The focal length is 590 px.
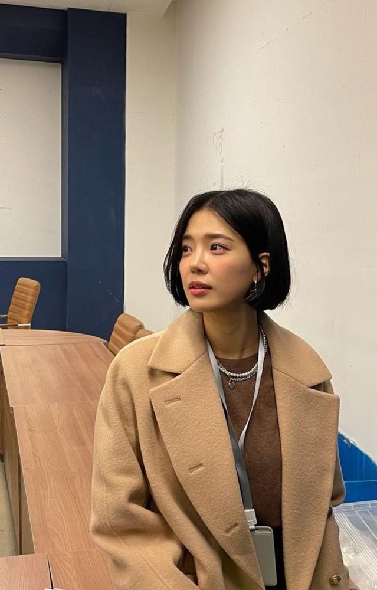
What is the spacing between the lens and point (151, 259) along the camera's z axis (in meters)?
5.16

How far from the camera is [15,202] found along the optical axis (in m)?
5.30

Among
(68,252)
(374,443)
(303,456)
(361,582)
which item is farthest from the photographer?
(68,252)

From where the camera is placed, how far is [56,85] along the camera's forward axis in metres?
5.31

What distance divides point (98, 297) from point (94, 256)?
13.6 inches

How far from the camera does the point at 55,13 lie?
4.81 m

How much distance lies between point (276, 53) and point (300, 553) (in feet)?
8.06

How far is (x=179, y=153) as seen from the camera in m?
4.90

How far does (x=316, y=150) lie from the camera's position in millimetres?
2433

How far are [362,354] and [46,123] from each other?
4132 millimetres

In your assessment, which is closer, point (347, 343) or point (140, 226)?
point (347, 343)

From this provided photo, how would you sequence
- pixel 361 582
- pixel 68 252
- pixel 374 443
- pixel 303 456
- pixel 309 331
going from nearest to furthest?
pixel 303 456
pixel 361 582
pixel 374 443
pixel 309 331
pixel 68 252

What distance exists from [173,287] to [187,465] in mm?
319

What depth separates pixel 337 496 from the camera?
109 centimetres

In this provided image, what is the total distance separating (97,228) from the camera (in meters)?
4.99

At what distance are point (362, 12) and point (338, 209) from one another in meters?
0.69

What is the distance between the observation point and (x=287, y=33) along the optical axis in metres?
2.71

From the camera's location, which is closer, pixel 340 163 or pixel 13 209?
pixel 340 163

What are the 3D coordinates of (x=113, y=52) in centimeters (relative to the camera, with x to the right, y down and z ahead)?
(-62, -200, 487)

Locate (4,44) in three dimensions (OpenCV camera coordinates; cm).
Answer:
(-152, -206, 486)

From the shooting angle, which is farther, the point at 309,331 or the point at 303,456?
the point at 309,331

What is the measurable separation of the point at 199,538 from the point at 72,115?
4.45 meters

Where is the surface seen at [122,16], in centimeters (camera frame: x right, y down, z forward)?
(-54, -230, 486)
